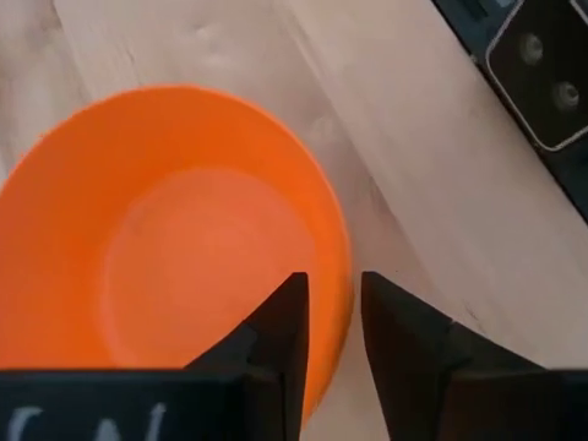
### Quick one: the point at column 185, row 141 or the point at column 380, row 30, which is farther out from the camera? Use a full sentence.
As for the point at column 380, row 30 and the point at column 185, row 141, the farther away is the point at column 380, row 30.

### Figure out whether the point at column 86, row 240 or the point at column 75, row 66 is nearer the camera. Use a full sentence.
The point at column 75, row 66 and the point at column 86, row 240 differ in depth, and the closer of them is the point at column 86, row 240.

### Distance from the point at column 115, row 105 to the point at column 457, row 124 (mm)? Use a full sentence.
The real-world distance between the point at column 457, row 124 and the point at column 115, row 105 is approximately 120 millimetres.

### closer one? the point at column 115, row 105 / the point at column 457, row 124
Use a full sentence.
The nearer to the camera, of the point at column 115, row 105 and the point at column 457, row 124, is the point at column 115, row 105.

